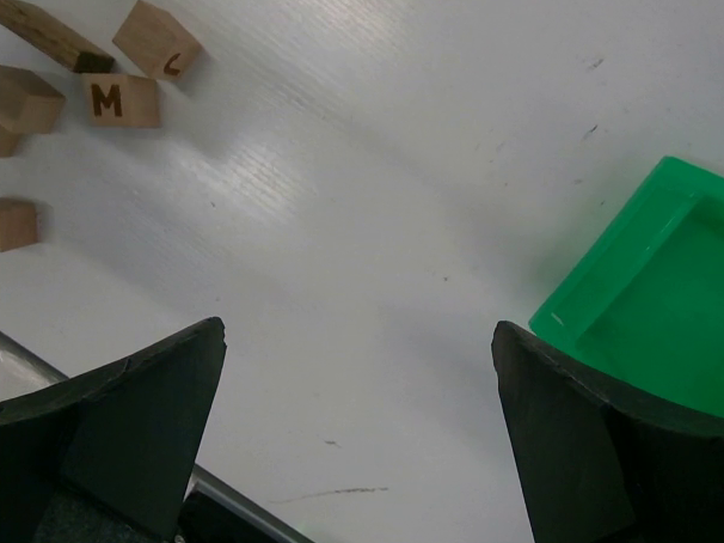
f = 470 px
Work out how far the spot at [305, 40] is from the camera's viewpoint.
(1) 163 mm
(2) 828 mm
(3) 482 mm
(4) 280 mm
(4)
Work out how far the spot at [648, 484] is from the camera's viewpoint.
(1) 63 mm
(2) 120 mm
(1)
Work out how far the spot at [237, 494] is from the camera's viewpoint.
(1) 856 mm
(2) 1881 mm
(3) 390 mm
(3)
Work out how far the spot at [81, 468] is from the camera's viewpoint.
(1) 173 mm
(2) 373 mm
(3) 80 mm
(3)
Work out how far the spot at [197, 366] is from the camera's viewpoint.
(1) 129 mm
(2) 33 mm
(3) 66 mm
(1)
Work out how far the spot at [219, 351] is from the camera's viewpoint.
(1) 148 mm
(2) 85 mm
(1)
